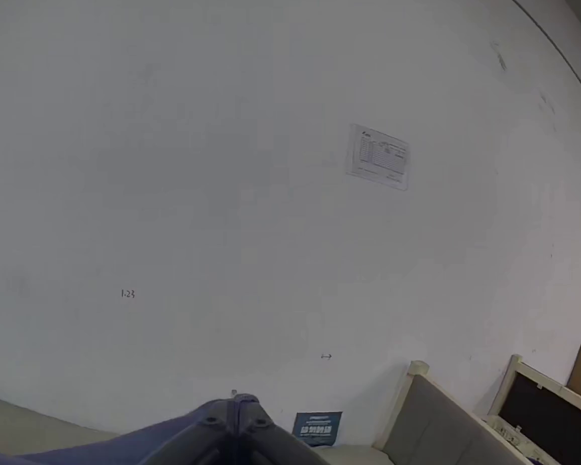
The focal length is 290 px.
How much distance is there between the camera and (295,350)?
0.803 meters

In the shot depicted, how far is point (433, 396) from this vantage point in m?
0.724

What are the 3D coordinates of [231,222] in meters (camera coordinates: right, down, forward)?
(-0.152, -0.028, 0.741)

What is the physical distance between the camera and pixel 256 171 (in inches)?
29.78

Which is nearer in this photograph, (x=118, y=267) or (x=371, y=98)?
(x=118, y=267)

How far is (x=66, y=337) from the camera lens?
0.606 metres

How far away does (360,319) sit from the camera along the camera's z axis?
0.862m

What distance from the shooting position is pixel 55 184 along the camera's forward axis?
0.597m

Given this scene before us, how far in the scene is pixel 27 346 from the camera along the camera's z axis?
562 mm

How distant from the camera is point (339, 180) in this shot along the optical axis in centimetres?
82.5

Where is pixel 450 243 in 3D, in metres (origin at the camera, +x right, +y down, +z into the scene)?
(0.591, 0.018, 0.961)

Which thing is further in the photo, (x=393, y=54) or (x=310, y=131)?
(x=393, y=54)

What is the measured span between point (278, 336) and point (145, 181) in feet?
1.860

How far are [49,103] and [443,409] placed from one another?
57.37 inches

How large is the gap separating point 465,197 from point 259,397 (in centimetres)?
102.3

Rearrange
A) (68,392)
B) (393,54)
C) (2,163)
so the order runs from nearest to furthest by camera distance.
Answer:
(2,163) → (68,392) → (393,54)

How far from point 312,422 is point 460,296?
0.731 meters

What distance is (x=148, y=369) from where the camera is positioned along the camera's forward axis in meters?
0.679

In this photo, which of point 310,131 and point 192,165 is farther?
point 310,131

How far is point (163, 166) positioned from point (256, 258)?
35.0 centimetres

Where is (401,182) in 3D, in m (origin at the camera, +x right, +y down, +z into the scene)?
(0.359, -0.169, 0.887)

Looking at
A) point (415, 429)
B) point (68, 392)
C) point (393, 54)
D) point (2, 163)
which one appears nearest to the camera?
point (2, 163)

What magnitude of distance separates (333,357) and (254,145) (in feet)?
2.213
